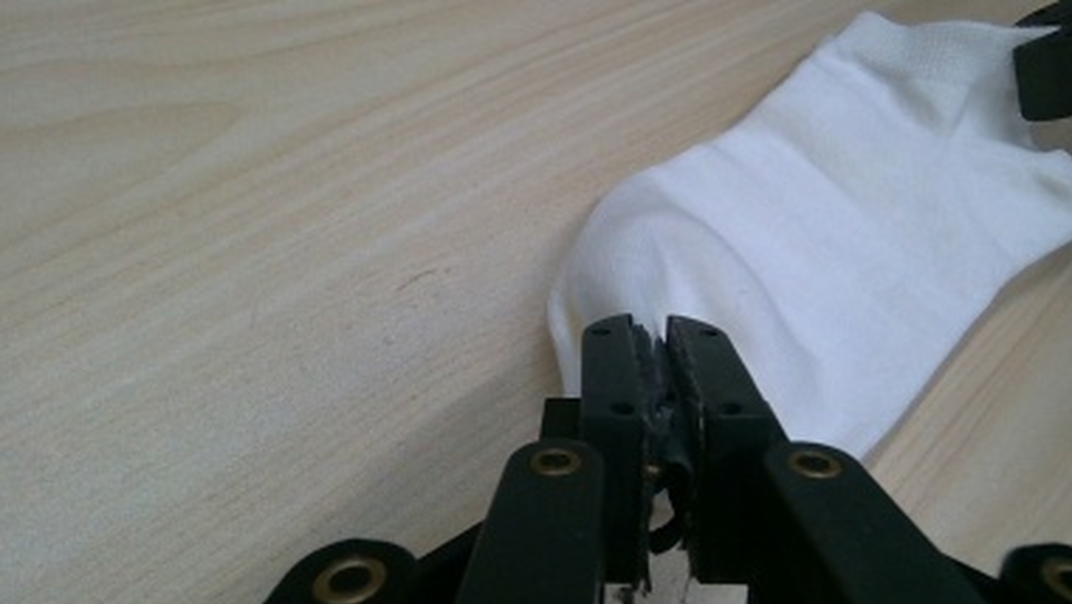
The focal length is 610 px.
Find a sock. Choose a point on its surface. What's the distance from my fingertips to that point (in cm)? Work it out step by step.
Where the fingertips would meet: pixel (650, 379), depth: about 11.4 cm
Sock: pixel (836, 230), depth: about 15.9 cm
Ahead = object depth - fingertip depth = 15.9 - 11.4 = 4.5 cm
Right of the fingertips: about 5.2 cm
Down from the fingertips: about -3.6 cm
Distance = sqrt(ahead^2 + right^2 + down^2) = sqrt(4.5^2 + 5.2^2 + (-3.6)^2) = 7.8 cm
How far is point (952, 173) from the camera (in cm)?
17.5
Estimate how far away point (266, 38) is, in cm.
15.1
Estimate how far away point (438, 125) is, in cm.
15.2
